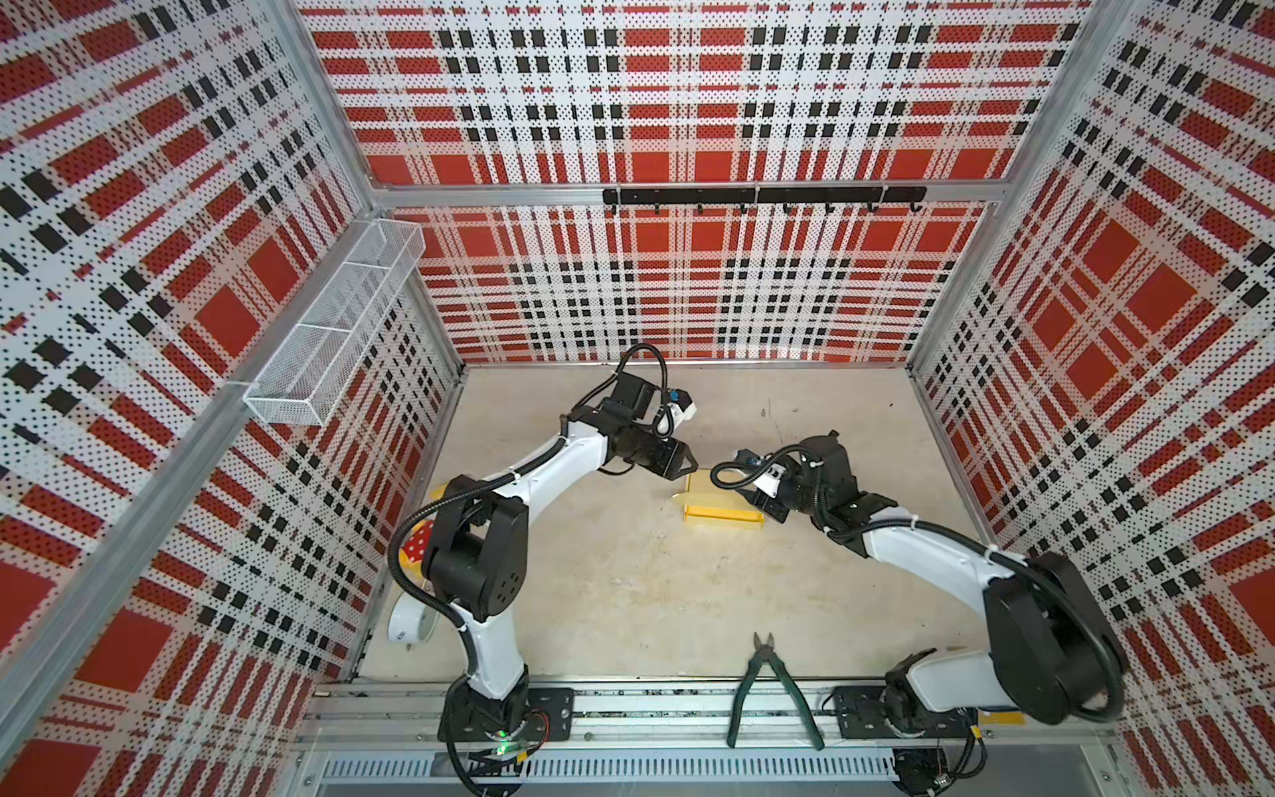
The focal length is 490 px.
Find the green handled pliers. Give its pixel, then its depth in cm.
(764, 652), 80.3 cm
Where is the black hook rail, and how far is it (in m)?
(613, 199), 0.901 m
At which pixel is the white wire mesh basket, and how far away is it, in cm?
(341, 320), 78.1 cm
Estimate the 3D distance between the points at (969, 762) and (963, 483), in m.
0.56
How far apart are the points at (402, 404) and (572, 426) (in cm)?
59.7
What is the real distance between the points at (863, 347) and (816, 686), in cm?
80.3
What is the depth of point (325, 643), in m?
0.80
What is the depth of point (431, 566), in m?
0.51
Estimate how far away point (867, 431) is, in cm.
109.4
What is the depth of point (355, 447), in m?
0.89
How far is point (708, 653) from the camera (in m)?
0.81
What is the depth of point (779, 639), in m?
0.82
